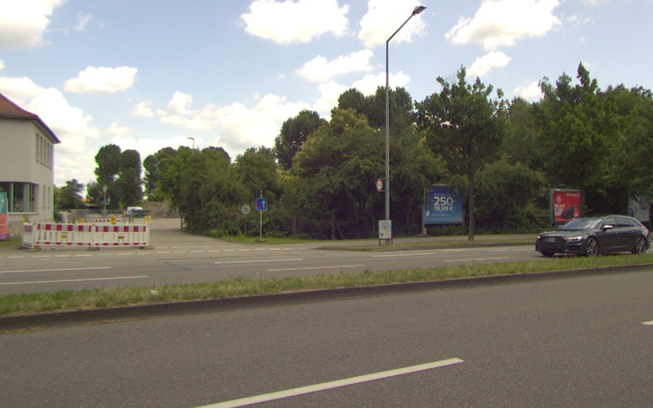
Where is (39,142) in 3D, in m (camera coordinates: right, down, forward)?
(-23.58, -4.87, 40.52)

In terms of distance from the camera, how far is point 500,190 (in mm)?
37145

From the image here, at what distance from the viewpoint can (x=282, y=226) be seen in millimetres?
33262

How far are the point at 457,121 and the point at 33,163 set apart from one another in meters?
31.7

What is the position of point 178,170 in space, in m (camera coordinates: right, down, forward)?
(-14.30, -3.13, 47.73)

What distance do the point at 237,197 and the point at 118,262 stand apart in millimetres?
23872

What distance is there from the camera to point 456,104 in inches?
962

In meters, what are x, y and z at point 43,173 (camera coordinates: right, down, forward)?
(-24.71, -2.54, 43.11)

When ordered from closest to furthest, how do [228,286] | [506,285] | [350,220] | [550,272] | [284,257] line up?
[228,286] < [506,285] < [550,272] < [284,257] < [350,220]

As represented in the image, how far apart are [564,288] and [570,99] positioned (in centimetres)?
2732

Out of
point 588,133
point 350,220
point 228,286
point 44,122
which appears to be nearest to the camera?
point 228,286

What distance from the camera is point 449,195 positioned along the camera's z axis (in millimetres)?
36619

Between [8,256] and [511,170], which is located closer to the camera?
[8,256]

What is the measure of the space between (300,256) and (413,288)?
25.5ft

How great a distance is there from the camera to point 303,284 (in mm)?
7510

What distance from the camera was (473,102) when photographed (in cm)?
2548

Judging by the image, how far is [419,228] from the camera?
116 ft

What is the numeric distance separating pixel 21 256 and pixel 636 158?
1531 inches

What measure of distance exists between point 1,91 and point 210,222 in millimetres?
18712

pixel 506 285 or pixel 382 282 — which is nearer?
pixel 382 282

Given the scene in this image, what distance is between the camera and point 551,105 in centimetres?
3126

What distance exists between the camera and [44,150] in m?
42.9

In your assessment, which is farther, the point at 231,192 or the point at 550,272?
the point at 231,192
